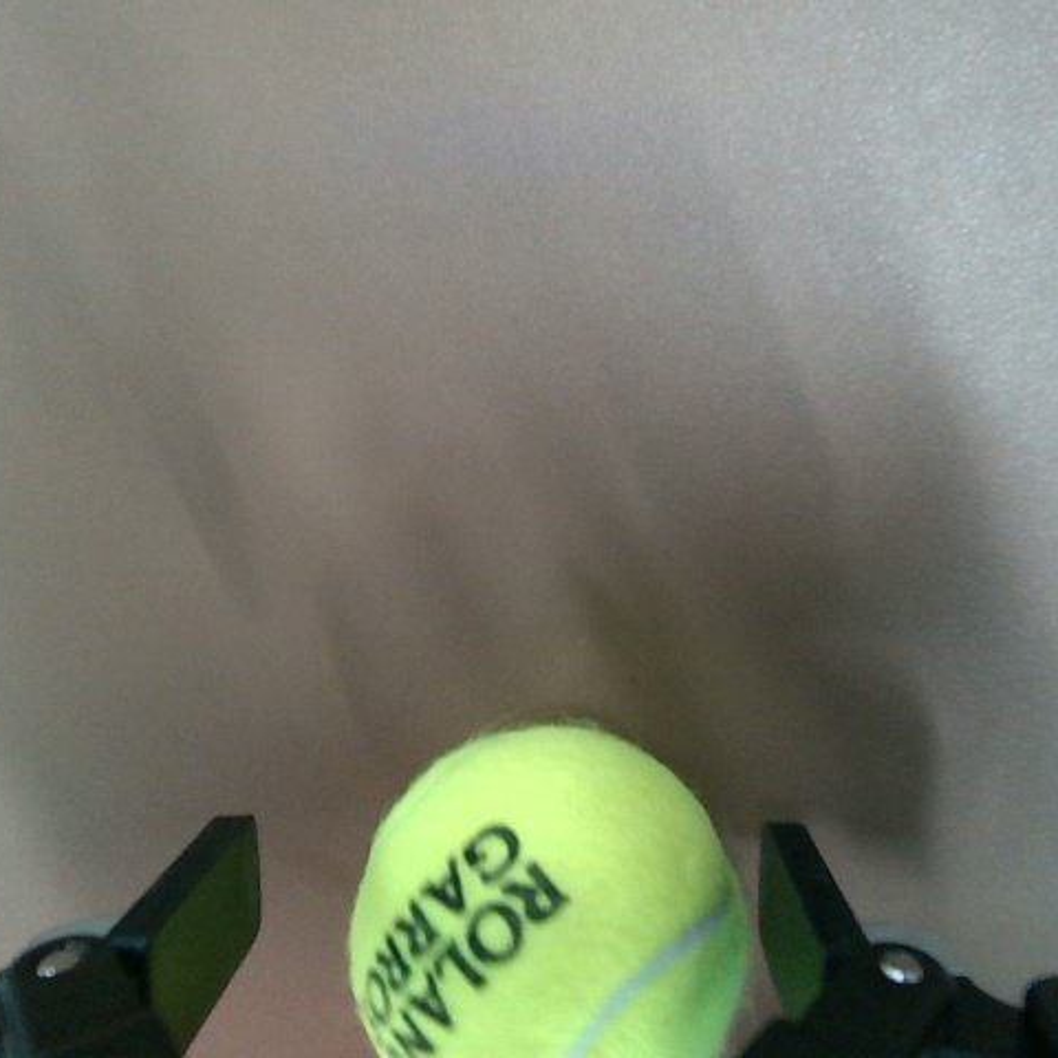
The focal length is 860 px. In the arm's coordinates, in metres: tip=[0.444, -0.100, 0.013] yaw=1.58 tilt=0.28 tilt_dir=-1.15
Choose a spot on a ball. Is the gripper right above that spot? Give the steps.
Ball: at (552, 893)
Where the gripper would land: (518, 842)
Error right in the image ~ 0.017 m
Error up in the image ~ 0.018 m (measured in the arm's xy plane; from this camera angle, the point appears below the landing spot)
Image right, in the arm's axes = (cos(yaw), sin(yaw)) = (cos(1.58), sin(1.58)) = (-0.009, 1.000)
Image up, in the arm's axes = (-sin(yaw), cos(yaw)) = (-1.000, -0.009)
Move = error right * image right + error up * image up = 0.017 * (-0.009, 1.000) + 0.018 * (-1.000, -0.009) = (-0.018, 0.017) m
Target = tip + move = (0.444, -0.100) + (-0.018, 0.017) = (0.426, -0.083) m
Distance to move = sqrt((-0.018)**2 + 0.017**2) = 0.025 m
Lined up (within 0.02 m)? 0.025 >= 0.02, so no
